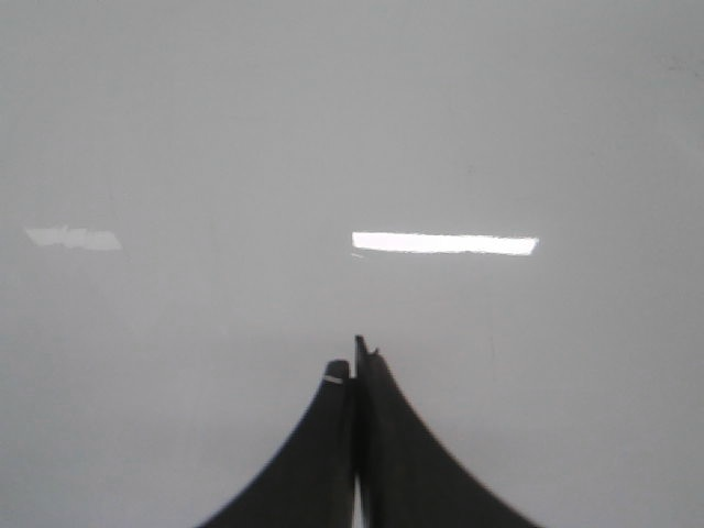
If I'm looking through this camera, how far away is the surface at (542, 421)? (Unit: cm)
34.0 cm.
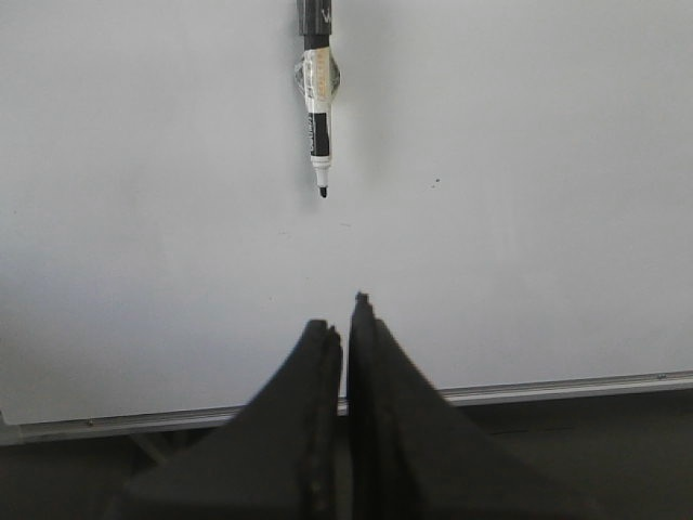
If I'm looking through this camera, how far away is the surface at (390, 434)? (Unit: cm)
7.1 cm.
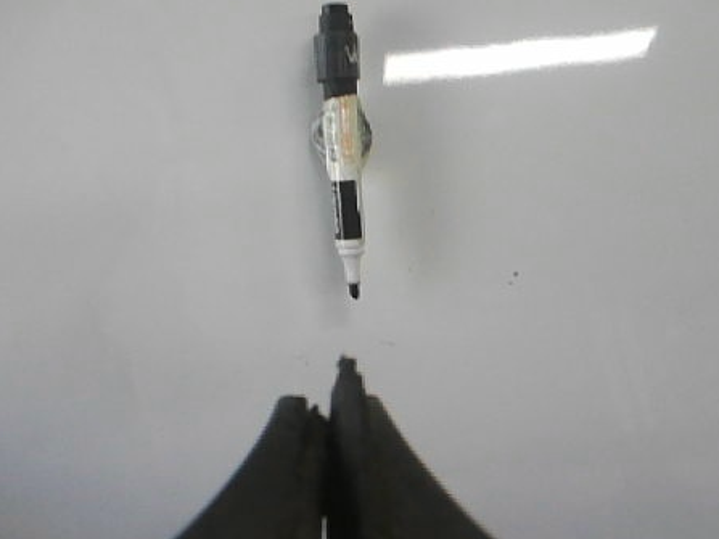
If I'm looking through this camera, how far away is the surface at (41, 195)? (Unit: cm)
39.7 cm.
